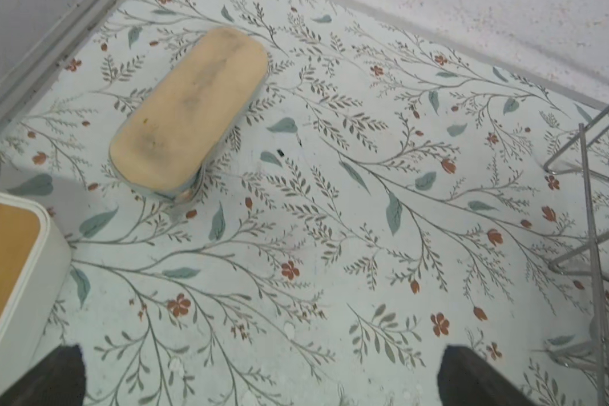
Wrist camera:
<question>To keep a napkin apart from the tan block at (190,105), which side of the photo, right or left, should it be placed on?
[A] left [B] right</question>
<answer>[B]</answer>
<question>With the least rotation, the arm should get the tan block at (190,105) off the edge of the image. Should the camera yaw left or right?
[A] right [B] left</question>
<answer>[A]</answer>
